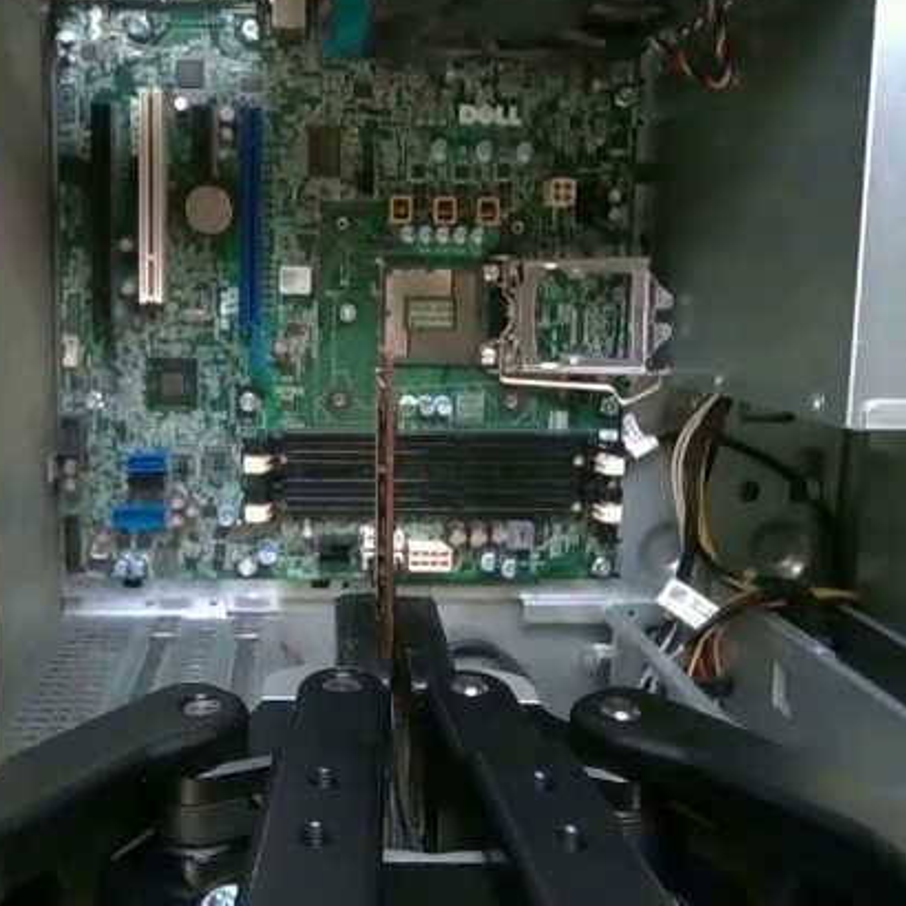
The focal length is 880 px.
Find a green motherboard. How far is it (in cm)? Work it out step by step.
Pixel: (350, 197)
Opposite edges: (343, 580), (349, 54)
Apparent size = √((349 - 343)² + (580 - 54)²) = 526 px
Actual size ≈ 22.7 cm
Depth = focal length × actual size / apparent size = 880 × 22.7 / 526 = 38.0 cm
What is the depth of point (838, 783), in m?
0.089
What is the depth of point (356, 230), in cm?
37.2
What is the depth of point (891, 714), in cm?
27.5
